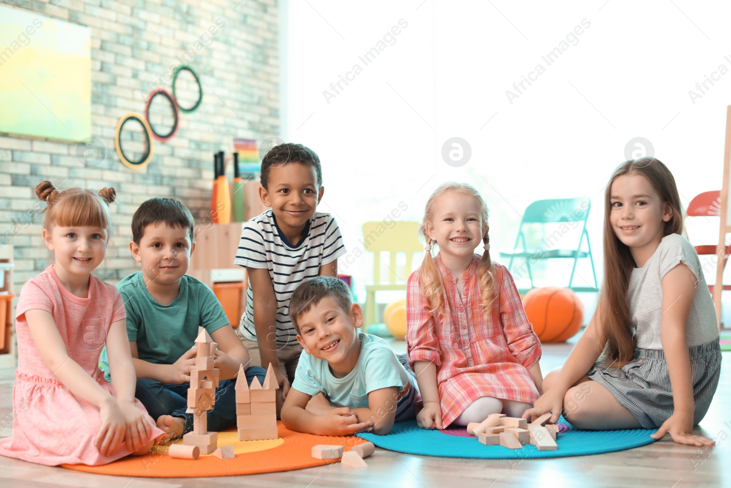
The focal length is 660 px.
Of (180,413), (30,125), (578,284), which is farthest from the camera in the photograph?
(578,284)

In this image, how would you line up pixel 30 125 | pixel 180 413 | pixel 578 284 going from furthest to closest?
pixel 578 284, pixel 30 125, pixel 180 413

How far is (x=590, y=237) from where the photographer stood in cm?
453

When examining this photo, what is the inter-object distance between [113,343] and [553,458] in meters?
1.07

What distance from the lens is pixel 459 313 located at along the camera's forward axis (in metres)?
1.92

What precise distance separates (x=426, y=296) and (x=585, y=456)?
24.6 inches

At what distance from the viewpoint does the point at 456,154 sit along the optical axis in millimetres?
4977

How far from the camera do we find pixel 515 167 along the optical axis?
4.77 metres

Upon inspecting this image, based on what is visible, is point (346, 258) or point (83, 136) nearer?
point (83, 136)

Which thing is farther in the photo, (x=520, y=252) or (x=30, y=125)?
(x=520, y=252)

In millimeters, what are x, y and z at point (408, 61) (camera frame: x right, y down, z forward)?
(331, -1412, 5129)

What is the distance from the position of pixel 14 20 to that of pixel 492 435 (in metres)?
3.55

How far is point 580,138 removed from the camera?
457 cm

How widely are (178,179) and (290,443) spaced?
139 inches

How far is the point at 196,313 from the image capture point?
1979mm

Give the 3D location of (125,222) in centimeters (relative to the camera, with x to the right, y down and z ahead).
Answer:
(-159, -14, 439)

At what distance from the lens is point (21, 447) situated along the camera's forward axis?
156 cm

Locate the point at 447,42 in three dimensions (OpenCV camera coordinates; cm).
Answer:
(62, -153, 504)

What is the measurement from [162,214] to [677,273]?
4.54ft

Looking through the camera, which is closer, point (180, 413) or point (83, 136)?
point (180, 413)

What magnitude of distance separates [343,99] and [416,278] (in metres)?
3.59

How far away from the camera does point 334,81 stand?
5.35 metres

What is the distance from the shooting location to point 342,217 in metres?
5.26
